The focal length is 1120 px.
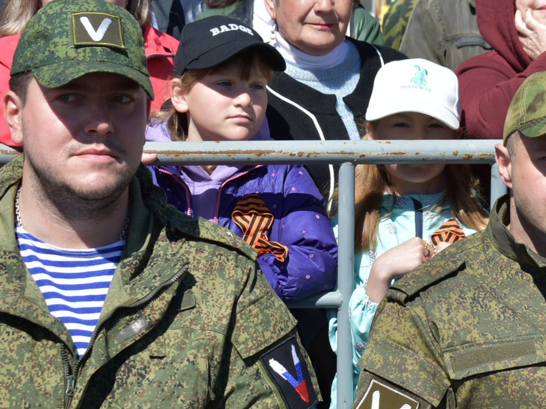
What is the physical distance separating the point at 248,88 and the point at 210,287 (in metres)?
1.17

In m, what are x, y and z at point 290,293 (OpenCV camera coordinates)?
(0.05, 0.26, 3.34)

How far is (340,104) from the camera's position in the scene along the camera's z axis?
4.21 metres

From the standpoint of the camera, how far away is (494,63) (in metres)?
4.15

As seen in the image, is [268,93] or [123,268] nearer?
[123,268]

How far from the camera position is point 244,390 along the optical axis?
268 centimetres

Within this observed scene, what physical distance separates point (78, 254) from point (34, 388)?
14.5 inches

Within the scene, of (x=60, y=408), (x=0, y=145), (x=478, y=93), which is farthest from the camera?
(x=478, y=93)

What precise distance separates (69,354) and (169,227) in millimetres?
423

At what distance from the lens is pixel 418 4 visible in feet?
16.6

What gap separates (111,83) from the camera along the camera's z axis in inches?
110

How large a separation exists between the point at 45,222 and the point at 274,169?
0.99 meters

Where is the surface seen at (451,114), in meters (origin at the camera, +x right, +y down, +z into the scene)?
(0.60, -0.30, 3.74)

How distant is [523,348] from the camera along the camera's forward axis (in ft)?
9.13

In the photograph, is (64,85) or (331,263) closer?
(64,85)

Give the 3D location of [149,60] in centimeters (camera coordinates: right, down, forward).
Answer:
(-44, -52, 408)

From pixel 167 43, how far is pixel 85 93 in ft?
4.60

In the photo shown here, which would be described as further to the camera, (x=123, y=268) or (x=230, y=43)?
(x=230, y=43)

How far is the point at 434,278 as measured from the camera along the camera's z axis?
2906mm

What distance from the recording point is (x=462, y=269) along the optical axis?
2929 millimetres

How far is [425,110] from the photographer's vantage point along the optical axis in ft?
12.1

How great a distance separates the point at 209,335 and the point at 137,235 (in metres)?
0.32

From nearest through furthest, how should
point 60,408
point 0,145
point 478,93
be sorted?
point 60,408
point 0,145
point 478,93
